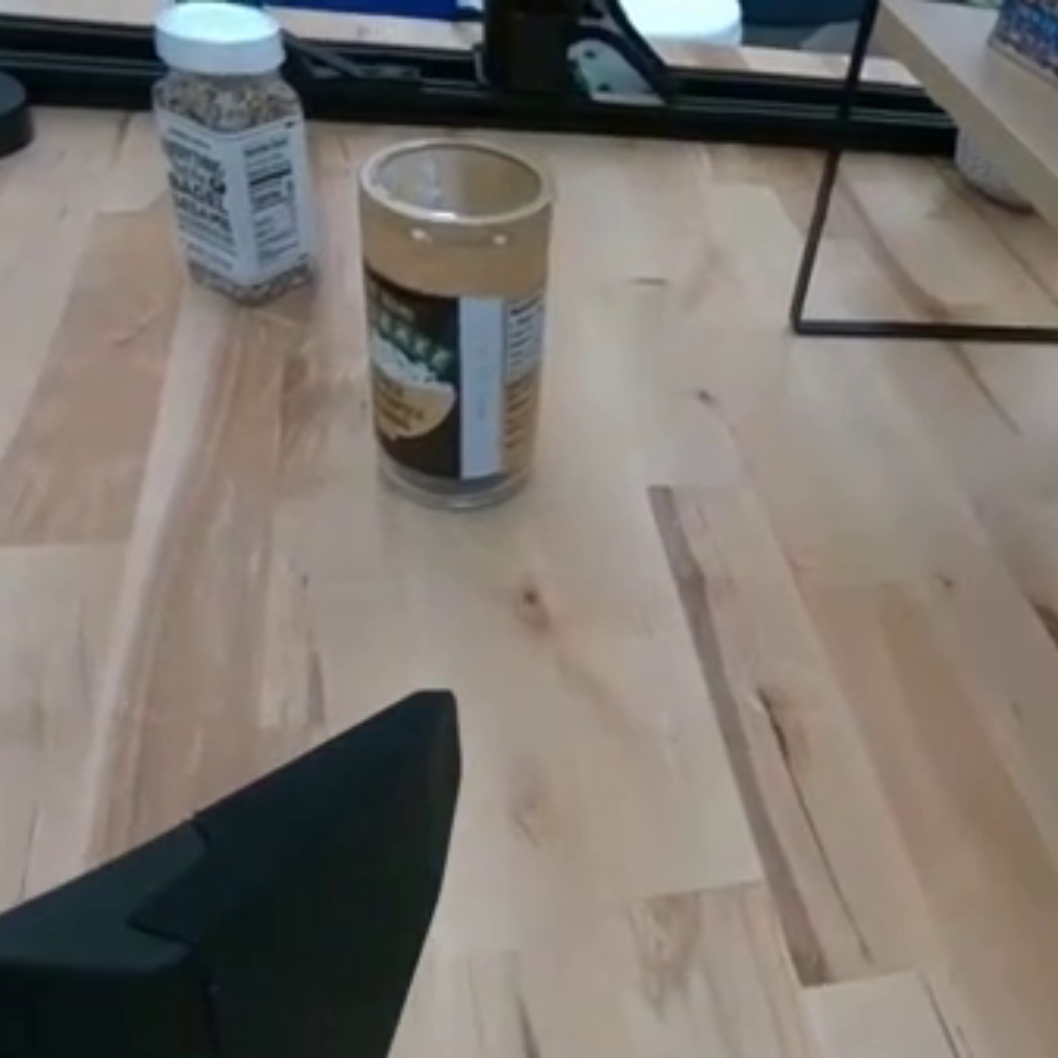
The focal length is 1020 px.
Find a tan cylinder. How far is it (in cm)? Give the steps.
Position in the image: (449, 192)
Edges: (457, 142), (457, 505)
Apparent span = 505 - 142 = 363 px
Real span ~ 12.0 cm
Depth = focal length * real span / apparent span = 1020 * 12.0 / 363 = 33.7 cm
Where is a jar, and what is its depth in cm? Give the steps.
Position in the image: (226, 104)
Edges: (171, 162), (306, 136)
Apparent span = sqrt((306 - 171)**2 + (162 - 136)**2) = 137 px
Real span ~ 5.3 cm
Depth = focal length * real span / apparent span = 1020 * 5.3 / 137 = 39.5 cm
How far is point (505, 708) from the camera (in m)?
0.309
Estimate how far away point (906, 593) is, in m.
0.373
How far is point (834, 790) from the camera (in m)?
0.305
